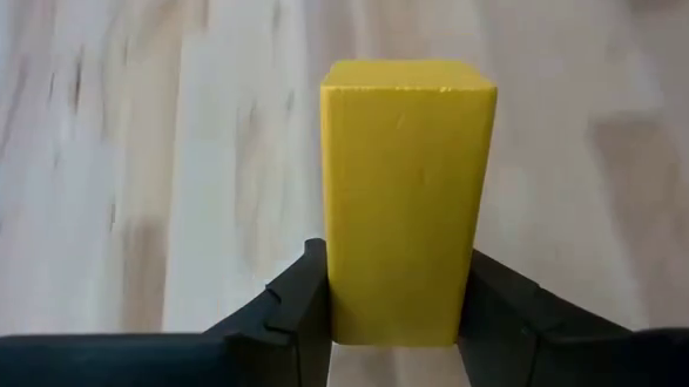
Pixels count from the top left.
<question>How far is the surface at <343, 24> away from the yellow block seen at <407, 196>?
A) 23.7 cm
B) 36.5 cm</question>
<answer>A</answer>
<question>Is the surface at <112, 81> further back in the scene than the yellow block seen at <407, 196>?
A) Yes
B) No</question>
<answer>A</answer>
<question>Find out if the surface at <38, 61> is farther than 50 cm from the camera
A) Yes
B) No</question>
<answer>B</answer>
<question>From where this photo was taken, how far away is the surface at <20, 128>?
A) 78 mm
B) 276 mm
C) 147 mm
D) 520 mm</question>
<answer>B</answer>
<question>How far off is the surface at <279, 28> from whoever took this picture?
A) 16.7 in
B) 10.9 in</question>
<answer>B</answer>
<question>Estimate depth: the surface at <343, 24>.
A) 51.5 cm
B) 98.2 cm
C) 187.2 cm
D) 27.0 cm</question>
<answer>D</answer>
